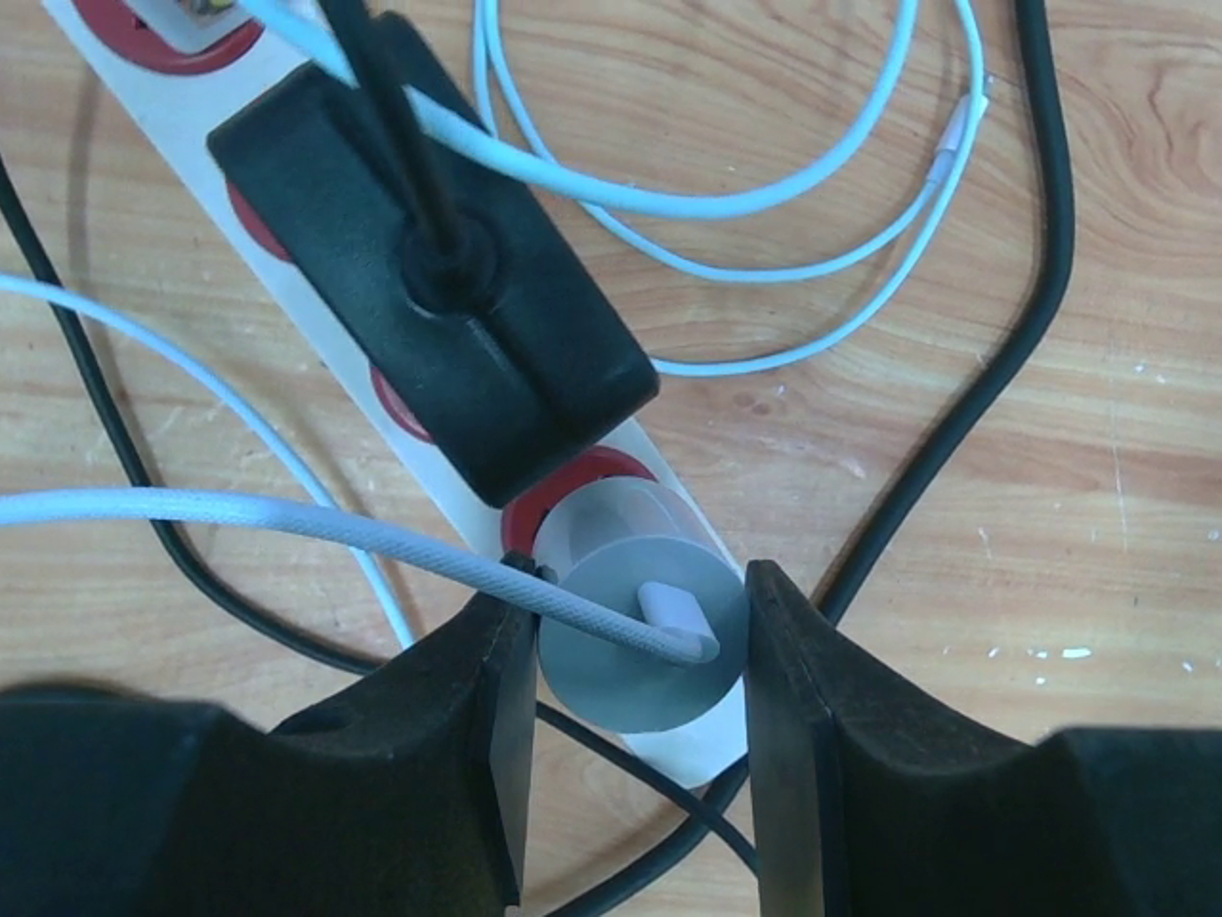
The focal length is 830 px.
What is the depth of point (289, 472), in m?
0.196
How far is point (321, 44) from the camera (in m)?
0.079
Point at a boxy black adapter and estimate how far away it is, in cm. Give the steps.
Position in the image: (562, 390)
Edge pixels: (296, 72), (579, 449)
Apparent size = sqrt((579 - 296)**2 + (449 - 72)**2) = 471 px
Physical size ~ 5.9 cm
Depth = focal length * physical size / apparent size = 830 * 5.9 / 471 = 10.4 cm
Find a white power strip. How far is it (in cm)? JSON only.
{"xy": [180, 106], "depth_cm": 15.7}
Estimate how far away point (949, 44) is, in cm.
20.9
